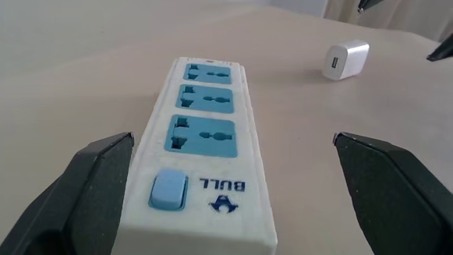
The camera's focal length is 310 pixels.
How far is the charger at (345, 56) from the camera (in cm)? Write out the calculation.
True size: about 3.8 cm
Endpoints: (340, 79), (350, 41)
Size in pixels = sqrt((350 - 340)^2 + (79 - 41)^2) = 39 px
Distance = focal length * true size / size in pixels = 310 * 3.8 / 39 = 30.2 cm
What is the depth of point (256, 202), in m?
0.105
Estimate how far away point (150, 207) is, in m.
0.097
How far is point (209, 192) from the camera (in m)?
0.107
